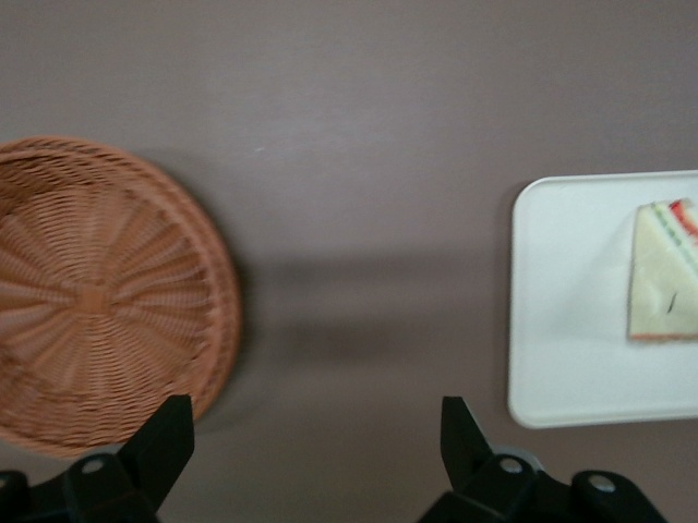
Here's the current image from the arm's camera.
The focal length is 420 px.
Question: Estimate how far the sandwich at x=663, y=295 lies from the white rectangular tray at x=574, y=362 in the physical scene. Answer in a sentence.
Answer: Measured in 3D, the distance from the white rectangular tray at x=574, y=362 to the sandwich at x=663, y=295 is 0.109 m.

